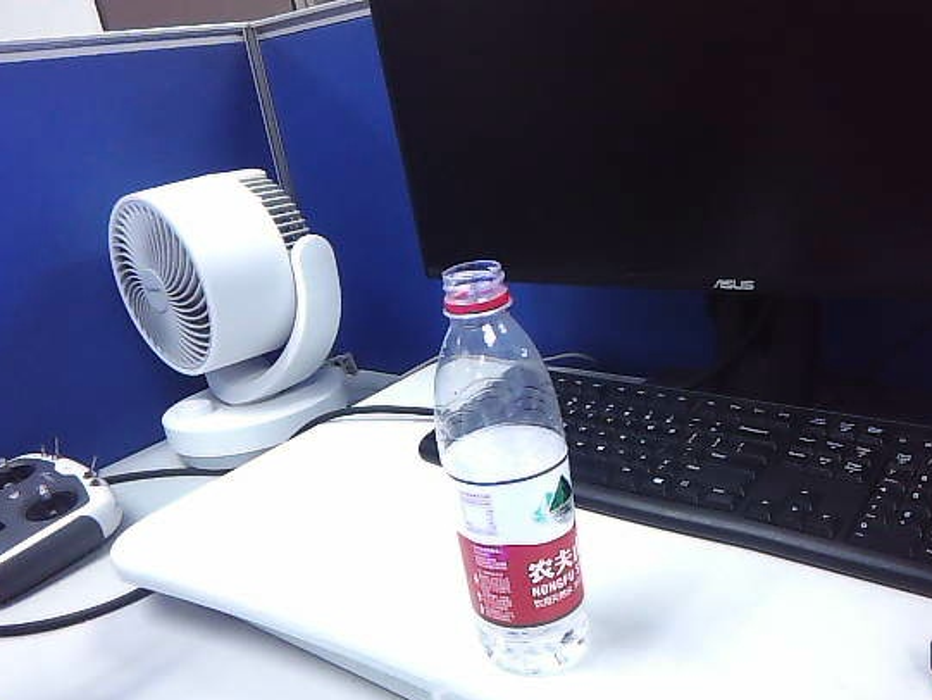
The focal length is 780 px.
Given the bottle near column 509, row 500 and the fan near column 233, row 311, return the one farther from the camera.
fan
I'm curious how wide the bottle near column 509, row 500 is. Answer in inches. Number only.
2.3
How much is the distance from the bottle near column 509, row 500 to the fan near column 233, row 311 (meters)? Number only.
0.509
